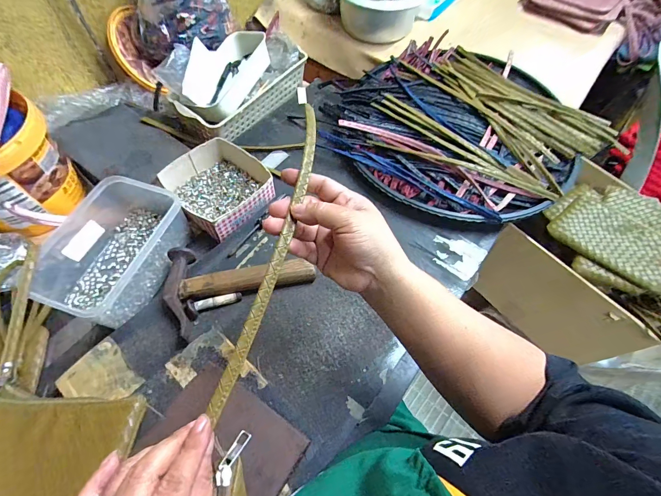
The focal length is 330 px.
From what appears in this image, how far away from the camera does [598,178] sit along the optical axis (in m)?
0.734

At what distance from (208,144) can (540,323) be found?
30.66 inches

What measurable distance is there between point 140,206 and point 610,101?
1686 mm

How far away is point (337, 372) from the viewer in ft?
1.346

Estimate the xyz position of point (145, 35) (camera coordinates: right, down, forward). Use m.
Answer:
(-0.350, -0.401, 0.628)

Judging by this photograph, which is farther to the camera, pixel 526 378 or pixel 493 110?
pixel 493 110

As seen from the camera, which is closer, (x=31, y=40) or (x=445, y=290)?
(x=445, y=290)

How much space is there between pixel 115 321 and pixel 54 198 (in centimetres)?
23.8

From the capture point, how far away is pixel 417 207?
544 mm

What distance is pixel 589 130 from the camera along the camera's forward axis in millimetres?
614

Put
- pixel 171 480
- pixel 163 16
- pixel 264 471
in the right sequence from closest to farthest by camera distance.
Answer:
pixel 171 480, pixel 264 471, pixel 163 16

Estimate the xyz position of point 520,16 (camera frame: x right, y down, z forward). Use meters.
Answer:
(0.527, -0.643, 0.922)

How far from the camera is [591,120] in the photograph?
0.617 m

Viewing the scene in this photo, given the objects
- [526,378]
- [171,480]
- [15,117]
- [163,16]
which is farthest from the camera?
[163,16]

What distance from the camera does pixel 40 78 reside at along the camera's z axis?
0.569 metres

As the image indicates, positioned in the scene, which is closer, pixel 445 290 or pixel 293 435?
pixel 445 290

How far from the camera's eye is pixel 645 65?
3.651 ft

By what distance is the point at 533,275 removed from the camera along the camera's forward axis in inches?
27.22

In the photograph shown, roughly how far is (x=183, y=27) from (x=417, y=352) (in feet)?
2.283

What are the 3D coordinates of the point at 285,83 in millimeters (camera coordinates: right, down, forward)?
(-94, -341, 692)

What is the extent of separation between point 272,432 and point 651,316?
683 millimetres

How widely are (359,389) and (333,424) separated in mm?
49

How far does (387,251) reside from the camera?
0.875ft
